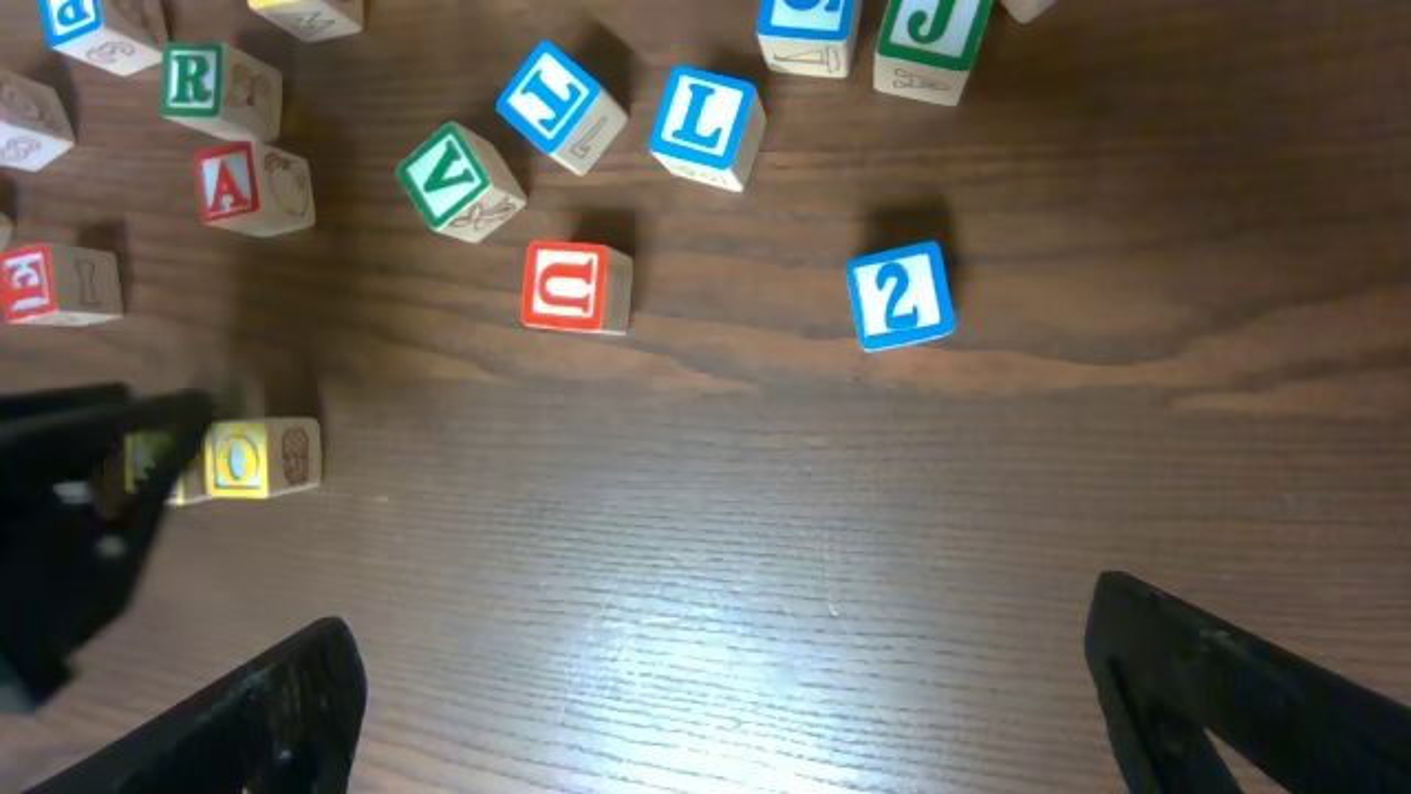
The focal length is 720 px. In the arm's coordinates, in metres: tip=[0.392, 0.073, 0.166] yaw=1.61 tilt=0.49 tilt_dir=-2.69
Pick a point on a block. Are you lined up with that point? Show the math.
Block: pixel (556, 106)
Spot straight below the gripper: (799, 496)
Gap right in the image ≈ -0.081 m
Gap up in the image ≈ 0.137 m
Image right, in the arm's axes = (cos(yaw), sin(yaw)) = (cos(1.61), sin(1.61)) = (-0.039, 0.999)
Image up, in the arm's axes = (-sin(yaw), cos(yaw)) = (-0.999, -0.039)
Move = gap right · image right + gap up · image up = -0.081 · (-0.039, 0.999) + 0.137 · (-0.999, -0.039) = (-0.134, -0.086) m
New position = tip + move = (0.392, 0.073) + (-0.134, -0.086) = (0.258, -0.013) m
Distance to move = √((-0.134)² + (-0.086)²) = 0.159 m
Lined up (within 0.02 m)? 0.159 ≥ 0.02, so no
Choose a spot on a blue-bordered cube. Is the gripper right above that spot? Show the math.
Blue-bordered cube: pixel (905, 312)
Spot straight below the gripper: (799, 496)
Gap right in the image ≈ 0.035 m
Gap up in the image ≈ 0.063 m
Image right, in the arm's axes = (cos(yaw), sin(yaw)) = (cos(1.61), sin(1.61)) = (-0.039, 0.999)
Image up, in the arm's axes = (-sin(yaw), cos(yaw)) = (-0.999, -0.039)
Move = gap right · image right + gap up · image up = 0.035 · (-0.039, 0.999) + 0.063 · (-0.999, -0.039) = (-0.064, 0.033) m
New position = tip + move = (0.392, 0.073) + (-0.064, 0.033) = (0.328, 0.106) m
Distance to move = √((-0.064)² + 0.033²) = 0.072 m
Lined up (within 0.02 m)? 0.072 ≥ 0.02, so no
